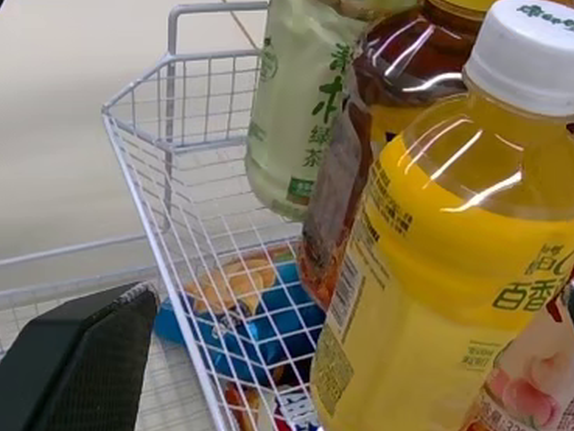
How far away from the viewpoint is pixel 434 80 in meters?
0.206

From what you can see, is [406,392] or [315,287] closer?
[406,392]

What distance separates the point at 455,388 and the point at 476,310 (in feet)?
0.136

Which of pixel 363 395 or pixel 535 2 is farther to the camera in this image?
pixel 363 395

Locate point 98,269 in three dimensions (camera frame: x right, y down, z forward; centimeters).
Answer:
(-13.4, 3.9, 44.1)

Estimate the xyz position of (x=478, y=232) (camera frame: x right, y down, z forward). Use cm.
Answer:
(5.1, 0.5, 15.9)

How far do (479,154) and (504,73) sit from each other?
22 millimetres

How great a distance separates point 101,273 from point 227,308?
0.431 ft

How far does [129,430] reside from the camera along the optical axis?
0.090m

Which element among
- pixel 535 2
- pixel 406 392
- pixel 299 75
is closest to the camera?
pixel 535 2

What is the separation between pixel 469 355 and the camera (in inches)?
7.46

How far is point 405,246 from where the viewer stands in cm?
17.3

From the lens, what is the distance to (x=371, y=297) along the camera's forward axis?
0.636ft

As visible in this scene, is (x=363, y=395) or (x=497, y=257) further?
(x=363, y=395)

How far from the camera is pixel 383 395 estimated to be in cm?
21.2

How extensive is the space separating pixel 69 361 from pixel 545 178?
0.135 metres

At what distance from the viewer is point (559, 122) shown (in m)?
0.157

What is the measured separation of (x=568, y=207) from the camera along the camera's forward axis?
0.533ft

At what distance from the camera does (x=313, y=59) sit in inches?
10.62

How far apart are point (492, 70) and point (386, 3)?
0.380 feet

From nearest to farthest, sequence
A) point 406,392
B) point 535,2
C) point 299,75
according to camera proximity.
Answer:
point 535,2 → point 406,392 → point 299,75

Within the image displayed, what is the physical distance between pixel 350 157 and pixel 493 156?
84 millimetres

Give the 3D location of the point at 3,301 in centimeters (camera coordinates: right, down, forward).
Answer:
(-18.9, 5.8, 41.2)
